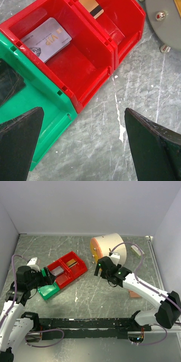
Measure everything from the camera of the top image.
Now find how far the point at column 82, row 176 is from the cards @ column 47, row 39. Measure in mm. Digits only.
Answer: 278
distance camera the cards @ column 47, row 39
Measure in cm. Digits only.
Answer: 29.4
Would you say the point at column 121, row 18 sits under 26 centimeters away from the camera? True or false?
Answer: false
